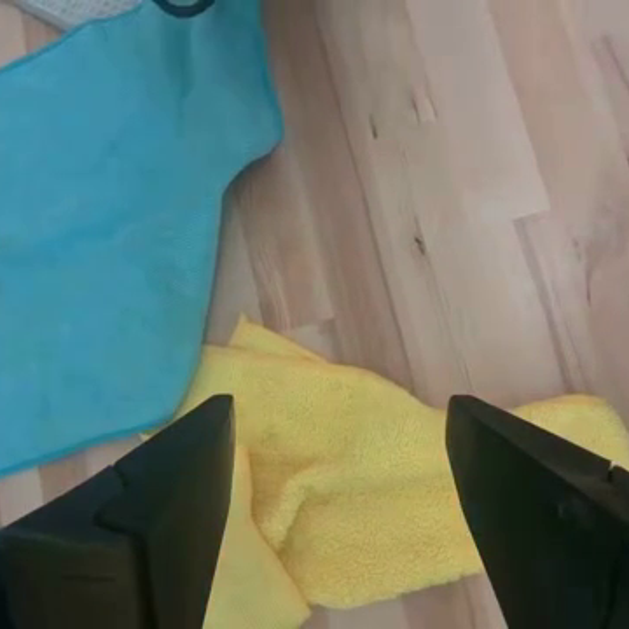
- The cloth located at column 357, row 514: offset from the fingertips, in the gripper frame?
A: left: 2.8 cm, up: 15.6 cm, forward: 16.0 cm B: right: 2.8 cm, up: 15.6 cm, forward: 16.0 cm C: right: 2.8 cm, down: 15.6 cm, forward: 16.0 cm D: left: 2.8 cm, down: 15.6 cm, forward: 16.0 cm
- C
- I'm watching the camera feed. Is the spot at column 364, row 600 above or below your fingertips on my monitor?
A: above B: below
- B
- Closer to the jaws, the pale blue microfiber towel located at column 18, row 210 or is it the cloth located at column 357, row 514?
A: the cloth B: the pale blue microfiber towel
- A
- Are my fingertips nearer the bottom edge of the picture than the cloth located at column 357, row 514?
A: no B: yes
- A
